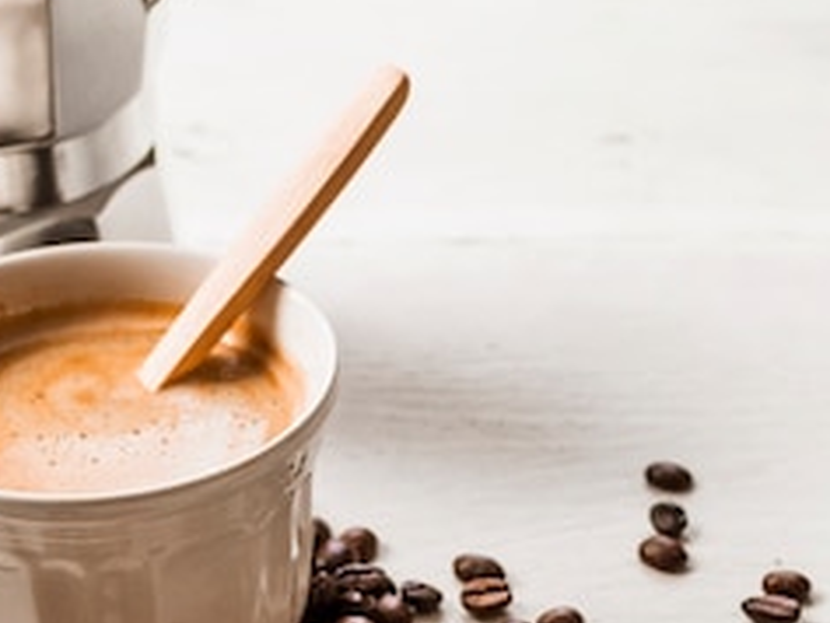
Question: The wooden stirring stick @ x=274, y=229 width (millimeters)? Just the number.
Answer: 10

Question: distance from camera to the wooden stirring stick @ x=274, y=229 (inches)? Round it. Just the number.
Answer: 30

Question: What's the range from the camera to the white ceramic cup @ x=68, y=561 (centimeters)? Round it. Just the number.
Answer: 73

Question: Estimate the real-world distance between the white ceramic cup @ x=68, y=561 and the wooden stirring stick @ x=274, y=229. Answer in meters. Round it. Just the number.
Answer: 0.08

